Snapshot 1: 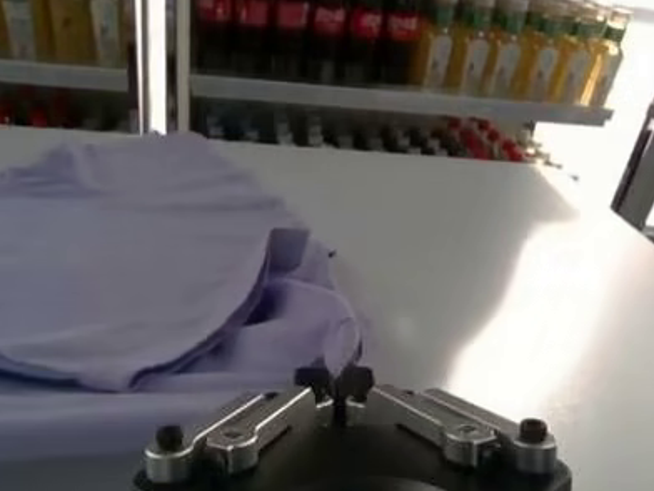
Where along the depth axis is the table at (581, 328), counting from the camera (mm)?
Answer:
368
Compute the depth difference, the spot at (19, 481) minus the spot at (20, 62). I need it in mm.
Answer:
-748
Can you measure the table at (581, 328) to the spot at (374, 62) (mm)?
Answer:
837
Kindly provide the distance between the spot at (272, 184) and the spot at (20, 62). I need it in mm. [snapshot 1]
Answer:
734
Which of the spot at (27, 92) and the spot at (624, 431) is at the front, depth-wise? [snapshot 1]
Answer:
spot at (624, 431)
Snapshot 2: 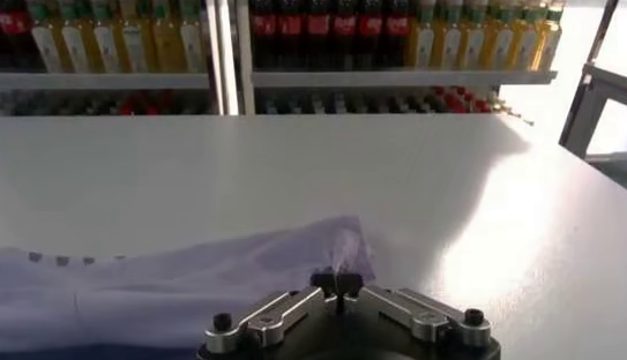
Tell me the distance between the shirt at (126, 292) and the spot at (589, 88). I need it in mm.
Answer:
1123
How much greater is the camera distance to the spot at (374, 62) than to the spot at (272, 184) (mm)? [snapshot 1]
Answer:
598
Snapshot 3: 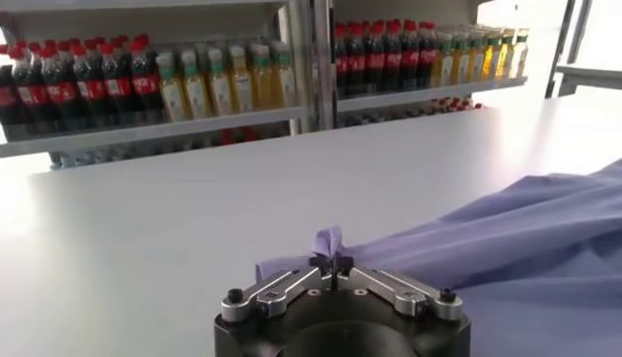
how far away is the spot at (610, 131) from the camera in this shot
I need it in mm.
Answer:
514
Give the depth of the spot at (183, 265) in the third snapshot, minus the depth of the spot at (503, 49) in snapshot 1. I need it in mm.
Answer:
-818
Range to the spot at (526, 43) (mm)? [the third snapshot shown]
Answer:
1271
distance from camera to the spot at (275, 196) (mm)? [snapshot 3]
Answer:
373
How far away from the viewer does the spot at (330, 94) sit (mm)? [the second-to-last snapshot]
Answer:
1298
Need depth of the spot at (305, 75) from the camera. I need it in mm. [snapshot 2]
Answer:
1046
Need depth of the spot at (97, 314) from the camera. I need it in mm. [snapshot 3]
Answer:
229
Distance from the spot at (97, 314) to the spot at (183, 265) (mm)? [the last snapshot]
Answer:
67
